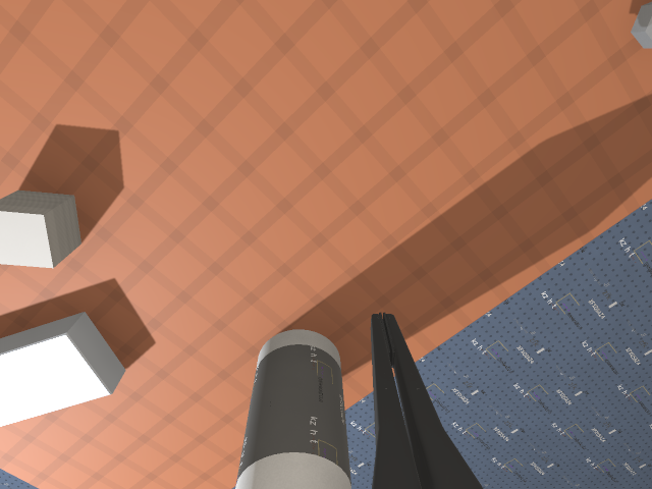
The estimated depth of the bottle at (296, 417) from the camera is 207 millimetres.
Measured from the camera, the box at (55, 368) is 250 millimetres away.
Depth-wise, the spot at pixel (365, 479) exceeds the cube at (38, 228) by 1158 millimetres.
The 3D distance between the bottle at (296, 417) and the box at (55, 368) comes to 151 millimetres.
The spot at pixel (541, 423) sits 1279 millimetres from the camera.
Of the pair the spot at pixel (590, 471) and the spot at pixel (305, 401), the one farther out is the spot at pixel (590, 471).
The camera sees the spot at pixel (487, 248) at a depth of 250 millimetres.
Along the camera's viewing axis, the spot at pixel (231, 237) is 243 millimetres out.
